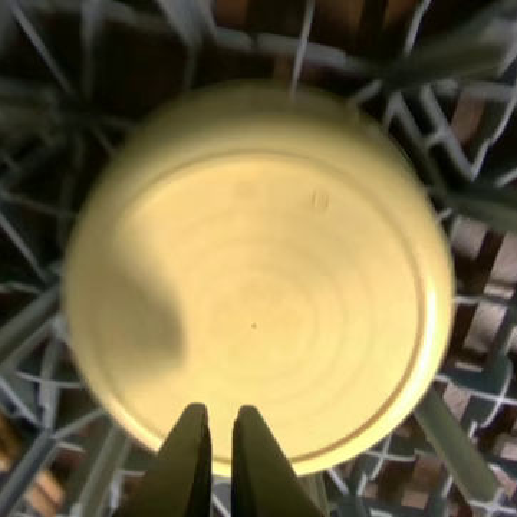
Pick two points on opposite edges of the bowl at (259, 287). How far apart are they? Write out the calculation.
Actual span: about 9.3 cm
Edges: (63, 282), (452, 275)
Span in pixels = sqrt((452 - 63)^2 + (282 - 275)^2) = 389 px
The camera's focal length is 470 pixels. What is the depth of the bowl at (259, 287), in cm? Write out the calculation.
Depth = focal length * actual span / span in pixels = 470 * 9.3 / 389 = 11.2 cm
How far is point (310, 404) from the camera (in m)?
0.117
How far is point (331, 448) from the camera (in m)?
0.119
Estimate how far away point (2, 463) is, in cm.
21.1
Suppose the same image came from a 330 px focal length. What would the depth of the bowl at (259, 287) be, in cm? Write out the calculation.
Depth = focal length * actual span / span in pixels = 330 * 9.3 / 389 = 7.9 cm
